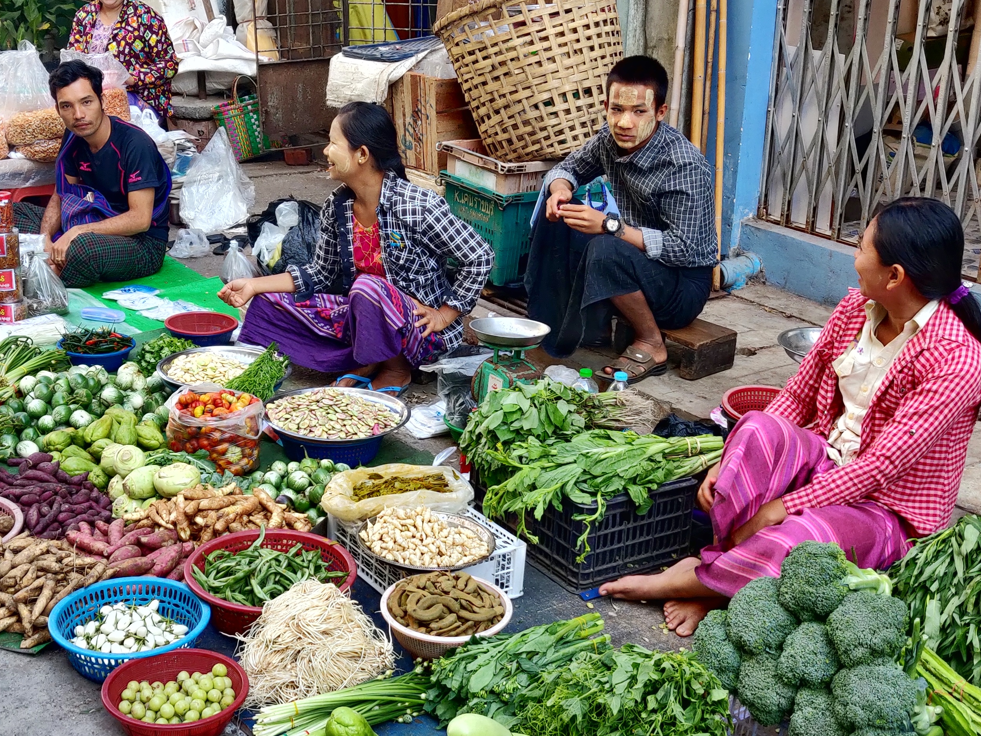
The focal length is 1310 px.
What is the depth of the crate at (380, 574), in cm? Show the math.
Edge pixels: (330, 537), (526, 548)
Actual size ≈ 44.2 cm
Size in the image = sqrt((526 - 330)^2 + (548 - 537)^2) = 196 px
Distance = focal length * actual size / size in the image = 1310 * 44.2 / 196 = 295.4 cm
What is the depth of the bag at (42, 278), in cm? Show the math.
Edge pixels: (40, 250), (40, 314)
Actual size ≈ 21.0 cm
Size in the image = 314 - 250 = 64 px
Distance = focal length * actual size / size in the image = 1310 * 21.0 / 64 = 429.8 cm
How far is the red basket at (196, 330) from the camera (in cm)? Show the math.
Edge pixels: (164, 325), (237, 325)
Actual size ≈ 23.4 cm
Size in the image = 237 - 164 = 73 px
Distance = focal length * actual size / size in the image = 1310 * 23.4 / 73 = 419.9 cm
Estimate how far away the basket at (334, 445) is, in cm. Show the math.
Edge pixels: (265, 409), (403, 425)
Actual size ≈ 37.6 cm
Size in the image = sqrt((403 - 265)^2 + (425 - 409)^2) = 139 px
Distance = focal length * actual size / size in the image = 1310 * 37.6 / 139 = 354.4 cm
